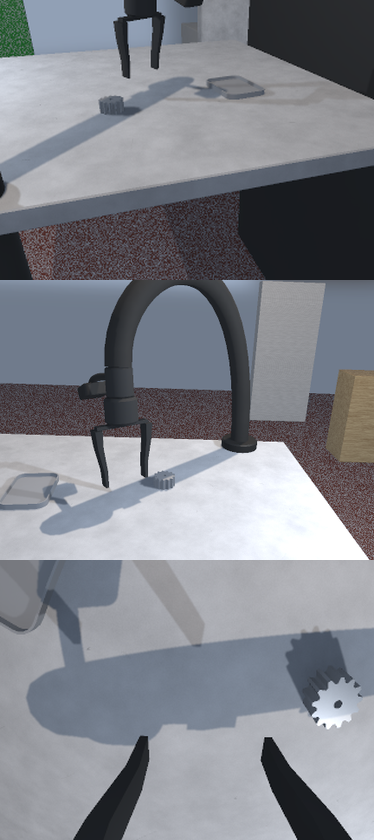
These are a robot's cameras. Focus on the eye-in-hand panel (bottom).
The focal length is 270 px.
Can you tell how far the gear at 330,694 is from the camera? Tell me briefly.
The distance from the camera to the gear at 330,694 is 16.7 centimeters.
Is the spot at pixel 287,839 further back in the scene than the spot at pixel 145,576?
Yes.
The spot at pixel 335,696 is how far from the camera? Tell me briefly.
Along the camera's viewing axis, the spot at pixel 335,696 is 16.7 centimeters out.
